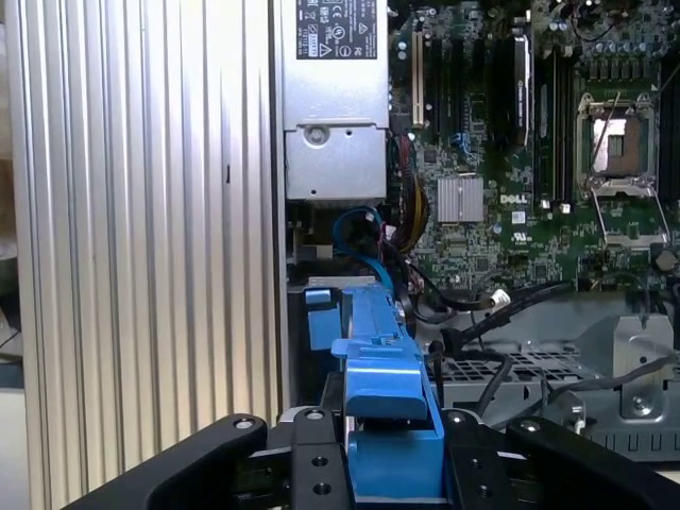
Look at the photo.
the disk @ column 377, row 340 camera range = 6 inches
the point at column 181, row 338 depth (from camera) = 17 inches
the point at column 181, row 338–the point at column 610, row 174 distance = 18 inches
